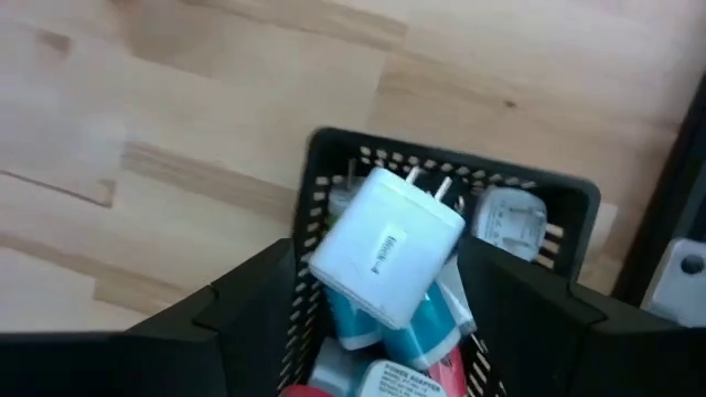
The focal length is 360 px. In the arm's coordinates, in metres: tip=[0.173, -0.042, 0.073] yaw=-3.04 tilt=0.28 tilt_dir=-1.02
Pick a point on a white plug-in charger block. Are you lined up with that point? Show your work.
White plug-in charger block: pixel (381, 254)
Spot straight below the gripper: (386, 242)
Error right in the image ≈ -0.001 m
Error up in the image ≈ -0.004 m
Image right, in the arm's axes = (cos(yaw), sin(yaw)) = (cos(-3.04), sin(-3.04)) = (-0.995, -0.101)
Image up, in the arm's axes = (-sin(yaw), cos(yaw)) = (0.101, -0.995)
Move = error right × image right + error up × image up = -0.001 × (-0.995, -0.101) + (-0.004) × (0.101, -0.995) = (0.001, 0.004) m
New position = tip + move = (0.173, -0.042) + (0.001, 0.004) = (0.174, -0.038) m
Length of the move = √(0.001² + 0.004²) = 0.004 m
Lined up (within 0.02 m)? 0.004 < 0.02, so yes
